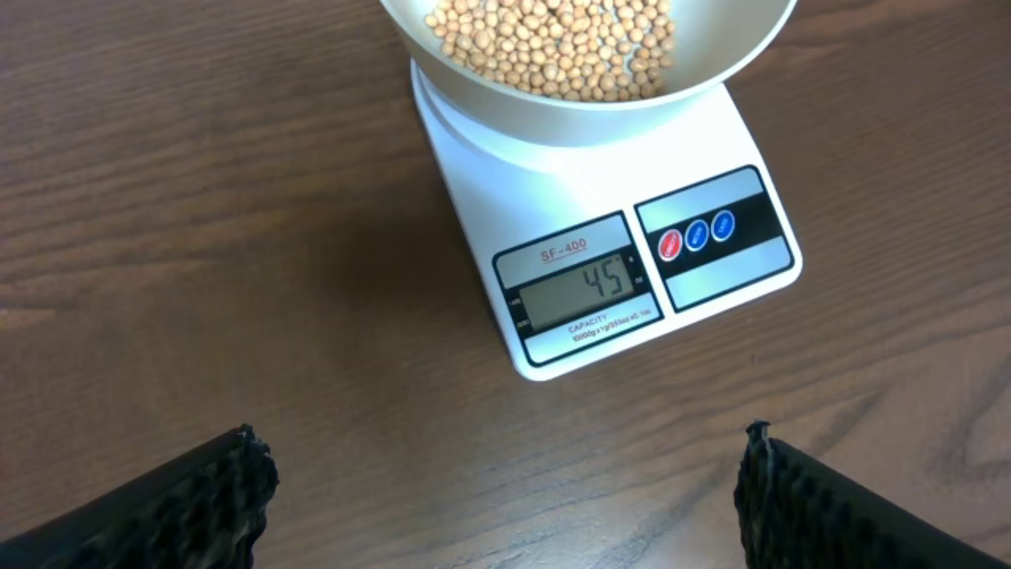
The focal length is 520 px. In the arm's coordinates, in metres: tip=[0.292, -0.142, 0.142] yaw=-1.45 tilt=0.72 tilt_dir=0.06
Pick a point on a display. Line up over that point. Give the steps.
Display: pixel (571, 293)
Going straight down, the gripper lands at: (489, 440)
Error right in the picture ≈ 0.036 m
Error up in the picture ≈ 0.067 m
Picture right, in the arm's axes = (cos(yaw), sin(yaw)) = (cos(-1.45), sin(-1.45)) = (0.121, -0.993)
Picture up, in the arm's axes = (-sin(yaw), cos(yaw)) = (0.993, 0.121)
Move = error right * picture right + error up * picture up = 0.036 * (0.121, -0.993) + 0.067 * (0.993, 0.121) = (0.071, -0.028) m
Goal = tip + move = (0.292, -0.142) + (0.071, -0.028) = (0.363, -0.170) m
Length of the move = sqrt(0.071^2 + (-0.028)^2) = 0.076 m
Lined up before the move (within 0.02 m)? 0.076 >= 0.02, so no
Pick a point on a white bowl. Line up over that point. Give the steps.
White bowl: pixel (729, 29)
Going straight down, the gripper lands at: (489, 440)
Error right in the picture ≈ 0.096 m
Error up in the picture ≈ 0.169 m
Picture right, in the arm's axes = (cos(yaw), sin(yaw)) = (cos(-1.45), sin(-1.45)) = (0.121, -0.993)
Picture up, in the arm's axes = (-sin(yaw), cos(yaw)) = (0.993, 0.121)
Move = error right * picture right + error up * picture up = 0.096 * (0.121, -0.993) + 0.169 * (0.993, 0.121) = (0.179, -0.075) m
Goal = tip + move = (0.292, -0.142) + (0.179, -0.075) = (0.471, -0.217) m
Length of the move = sqrt(0.179^2 + (-0.075)^2) = 0.194 m
Lined up before the move (within 0.02 m)? 0.194 >= 0.02, so no
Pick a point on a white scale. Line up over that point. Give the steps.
White scale: pixel (629, 234)
Going straight down, the gripper lands at: (489, 440)
Error right in the picture ≈ 0.065 m
Error up in the picture ≈ 0.095 m
Picture right, in the arm's axes = (cos(yaw), sin(yaw)) = (cos(-1.45), sin(-1.45)) = (0.121, -0.993)
Picture up, in the arm's axes = (-sin(yaw), cos(yaw)) = (0.993, 0.121)
Move = error right * picture right + error up * picture up = 0.065 * (0.121, -0.993) + 0.095 * (0.993, 0.121) = (0.102, -0.053) m
Goal = tip + move = (0.292, -0.142) + (0.102, -0.053) = (0.394, -0.195) m
Length of the move = sqrt(0.102^2 + (-0.053)^2) = 0.115 m
Lined up before the move (within 0.02 m)? 0.115 >= 0.02, so no
